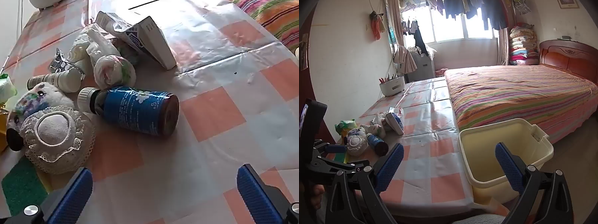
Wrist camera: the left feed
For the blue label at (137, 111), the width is 4 centimeters.
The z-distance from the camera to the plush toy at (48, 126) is 19 centimeters.
